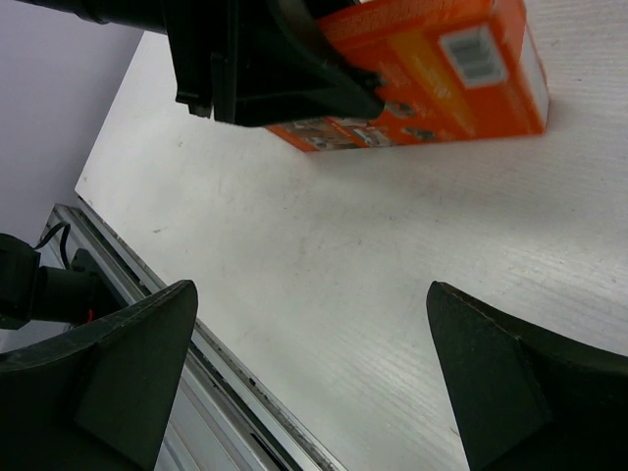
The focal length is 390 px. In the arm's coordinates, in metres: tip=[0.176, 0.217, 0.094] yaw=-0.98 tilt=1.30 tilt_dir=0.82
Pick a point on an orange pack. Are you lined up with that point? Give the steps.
Orange pack: at (458, 66)
Going straight down, the gripper lands at: (415, 311)
Gap right in the image ≈ 0.062 m
Gap up in the image ≈ 0.089 m
Image right, in the arm's axes = (cos(yaw), sin(yaw)) = (cos(-0.98), sin(-0.98)) = (0.557, -0.830)
Image up, in the arm's axes = (-sin(yaw), cos(yaw)) = (0.830, 0.557)
Move = gap right × image right + gap up × image up = 0.062 × (0.557, -0.830) + 0.089 × (0.830, 0.557) = (0.108, -0.002) m
New position = tip + move = (0.176, 0.217) + (0.108, -0.002) = (0.284, 0.215) m
Distance to move = √(0.108² + (-0.002)²) = 0.108 m
Lined up (within 0.02 m)? 0.108 ≥ 0.02, so no
